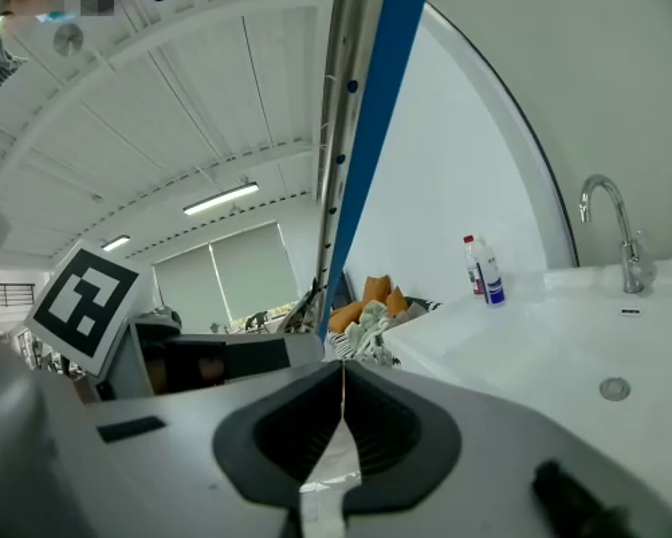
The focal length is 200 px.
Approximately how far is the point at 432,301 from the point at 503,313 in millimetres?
802

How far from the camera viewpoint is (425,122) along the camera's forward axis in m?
0.747

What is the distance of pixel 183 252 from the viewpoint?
164.01 inches

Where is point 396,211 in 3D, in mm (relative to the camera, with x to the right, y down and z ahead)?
(418, -400, 1338)

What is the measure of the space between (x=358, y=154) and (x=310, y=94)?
8.324 ft

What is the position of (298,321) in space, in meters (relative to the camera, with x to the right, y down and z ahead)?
(-0.032, 0.044, 0.168)

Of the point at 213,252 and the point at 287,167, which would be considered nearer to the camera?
the point at 287,167

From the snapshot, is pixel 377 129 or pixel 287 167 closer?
pixel 377 129

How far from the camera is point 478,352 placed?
33.6cm

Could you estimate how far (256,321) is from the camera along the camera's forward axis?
4267 millimetres

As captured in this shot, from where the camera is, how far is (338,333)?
208.8 centimetres

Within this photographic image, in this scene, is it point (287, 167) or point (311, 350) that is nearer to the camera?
point (311, 350)

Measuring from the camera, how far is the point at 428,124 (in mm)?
737

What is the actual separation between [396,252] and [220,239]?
4.171 metres

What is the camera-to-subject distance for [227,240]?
169.69 inches

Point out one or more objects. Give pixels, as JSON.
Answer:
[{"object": "sink", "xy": [608, 336]}]

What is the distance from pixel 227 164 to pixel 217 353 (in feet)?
10.162

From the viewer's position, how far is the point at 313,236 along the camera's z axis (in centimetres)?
440.5
